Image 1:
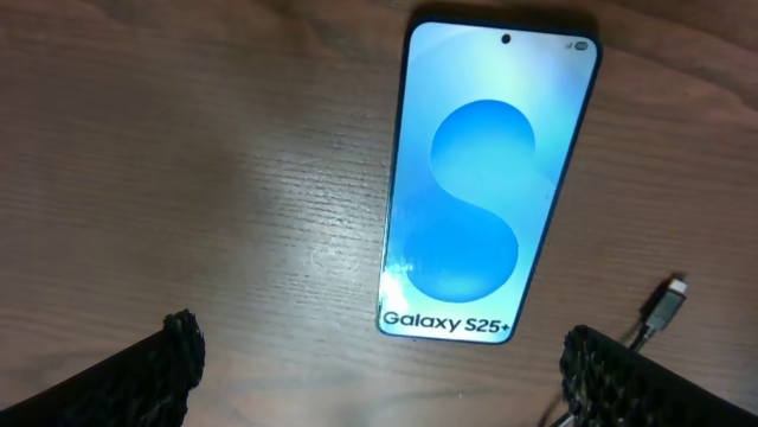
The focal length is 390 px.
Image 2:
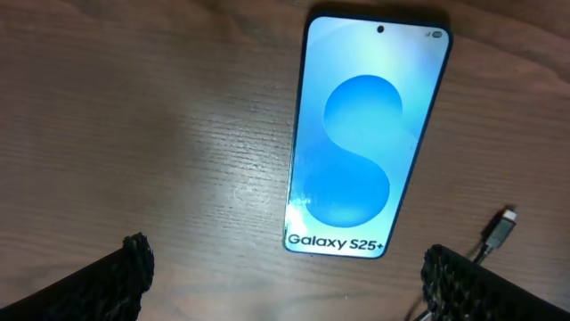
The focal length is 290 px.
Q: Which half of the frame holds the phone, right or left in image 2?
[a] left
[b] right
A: [b]
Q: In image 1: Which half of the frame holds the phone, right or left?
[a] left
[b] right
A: [b]
